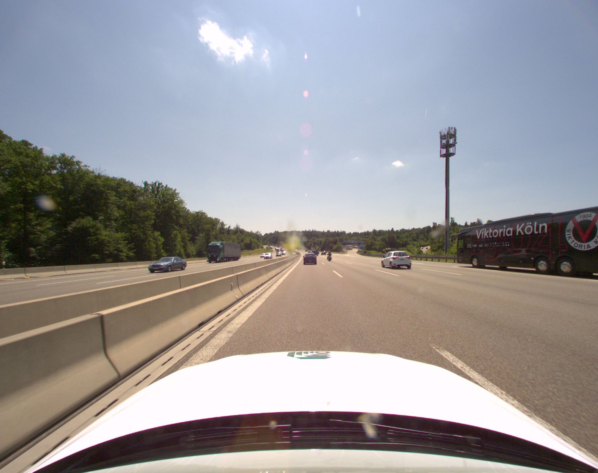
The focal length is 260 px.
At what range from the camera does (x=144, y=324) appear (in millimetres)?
3981

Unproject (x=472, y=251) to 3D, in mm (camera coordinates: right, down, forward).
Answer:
(14173, 1212, 21131)

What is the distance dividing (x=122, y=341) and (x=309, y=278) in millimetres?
12968

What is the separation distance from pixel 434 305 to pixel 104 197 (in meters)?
73.4

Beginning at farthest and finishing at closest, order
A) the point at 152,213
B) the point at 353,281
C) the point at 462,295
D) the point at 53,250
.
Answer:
the point at 152,213
the point at 53,250
the point at 353,281
the point at 462,295

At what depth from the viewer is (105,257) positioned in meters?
55.4

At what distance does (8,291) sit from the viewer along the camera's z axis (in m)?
14.2

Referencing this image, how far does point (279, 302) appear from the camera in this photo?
27.2 feet

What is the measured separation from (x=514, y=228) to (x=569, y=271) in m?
4.31

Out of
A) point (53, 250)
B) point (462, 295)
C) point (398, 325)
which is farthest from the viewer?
point (53, 250)

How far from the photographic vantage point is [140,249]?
65.8 meters

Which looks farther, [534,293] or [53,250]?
[53,250]

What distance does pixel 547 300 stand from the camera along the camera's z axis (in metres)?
7.47

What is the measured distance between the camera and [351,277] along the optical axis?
16.3 m

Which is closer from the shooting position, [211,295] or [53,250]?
[211,295]

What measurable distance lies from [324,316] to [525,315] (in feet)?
15.3

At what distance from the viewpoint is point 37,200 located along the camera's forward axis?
5913 centimetres

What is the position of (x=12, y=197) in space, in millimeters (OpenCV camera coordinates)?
(-47776, -6380, 45490)

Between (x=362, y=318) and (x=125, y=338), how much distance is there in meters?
4.56

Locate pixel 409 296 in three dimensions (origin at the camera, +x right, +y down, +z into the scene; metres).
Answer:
(3.80, 2.04, 8.84)

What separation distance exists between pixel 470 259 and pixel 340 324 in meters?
20.8

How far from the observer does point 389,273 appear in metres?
18.5
